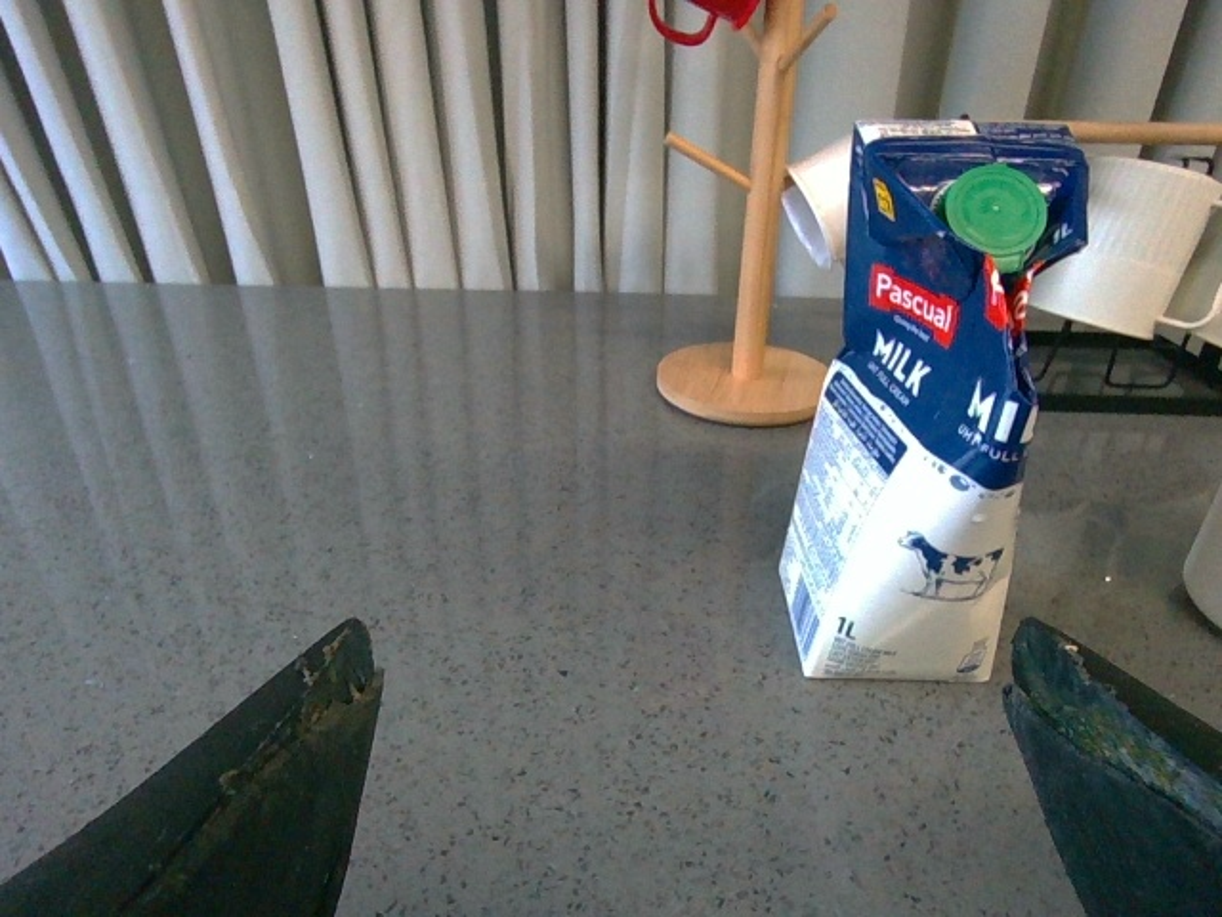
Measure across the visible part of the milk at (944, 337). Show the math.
Real span ≈ 19.6 cm
Edge pixels: (887, 678), (980, 125)
Span in pixels = √((980 - 887)² + (678 - 125)²) = 561 px
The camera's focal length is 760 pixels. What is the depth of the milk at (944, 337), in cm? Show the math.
Depth = focal length · real span / span in pixels = 760 · 19.6 / 561 = 26.6 cm
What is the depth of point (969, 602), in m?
0.262
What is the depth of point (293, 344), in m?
0.619
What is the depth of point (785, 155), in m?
0.452
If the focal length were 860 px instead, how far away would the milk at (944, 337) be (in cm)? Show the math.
Depth = focal length · real span / span in pixels = 860 · 19.6 / 561 = 30.0 cm
